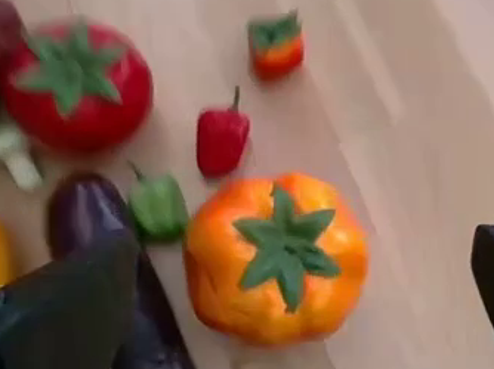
- How far is the orange pepper located at (275, 257) located from the small red chili located at (221, 140) in inches?
- Roughly 3 inches in a straight line.
- width check, the orange pepper located at (275, 257) vs 1 inch: is it wider
Write 1 for yes and 0 for no.
- 1
